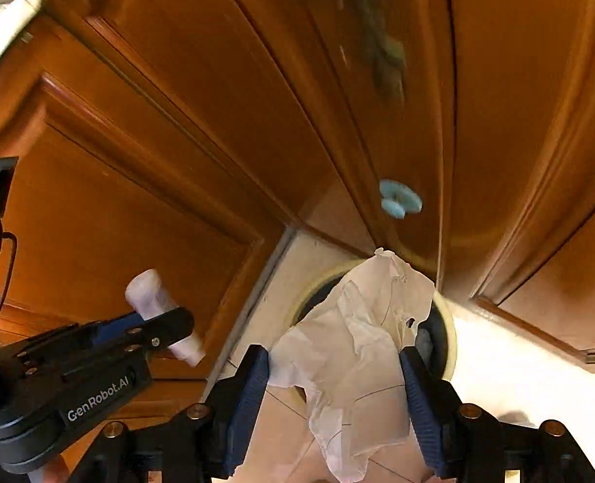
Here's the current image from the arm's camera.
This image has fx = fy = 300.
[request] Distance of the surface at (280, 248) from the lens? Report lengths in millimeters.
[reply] About 711 millimeters.
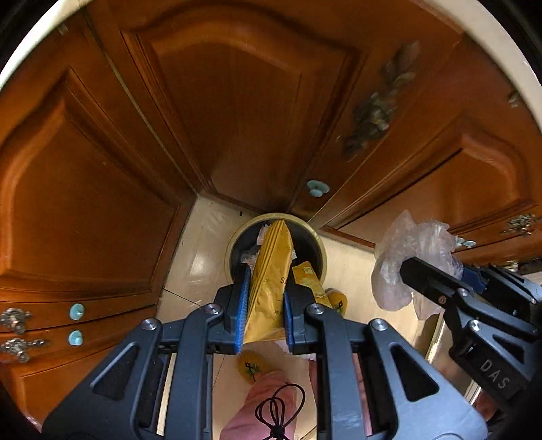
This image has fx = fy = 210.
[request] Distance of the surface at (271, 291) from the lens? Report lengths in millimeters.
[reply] About 95 millimeters.
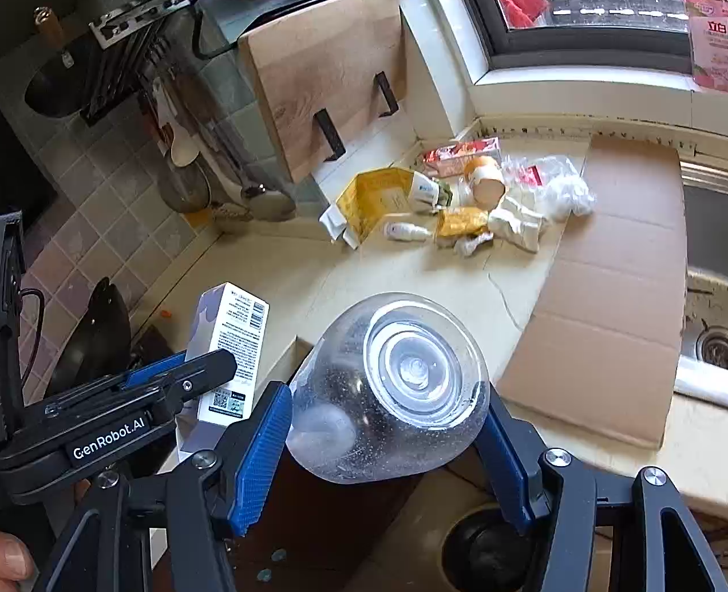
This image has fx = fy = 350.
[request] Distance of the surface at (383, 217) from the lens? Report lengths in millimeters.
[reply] About 619 millimeters.
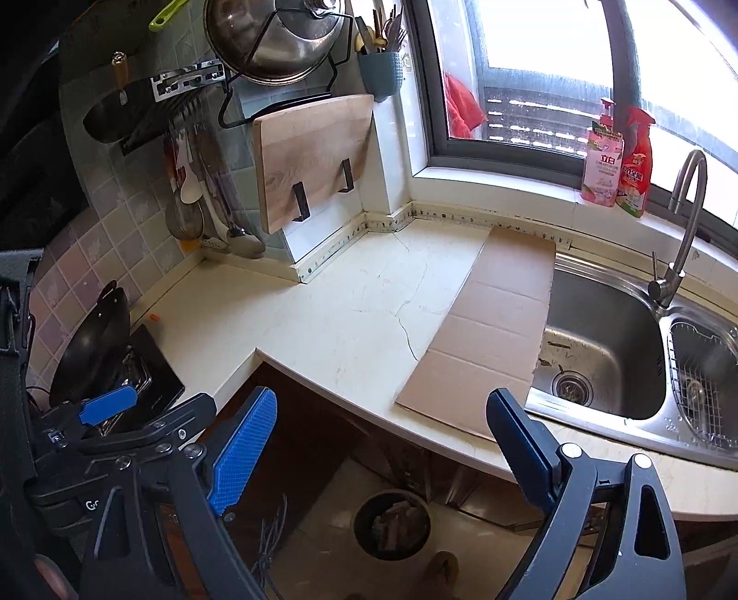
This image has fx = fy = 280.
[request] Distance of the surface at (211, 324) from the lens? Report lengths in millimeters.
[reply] About 609 millimeters.
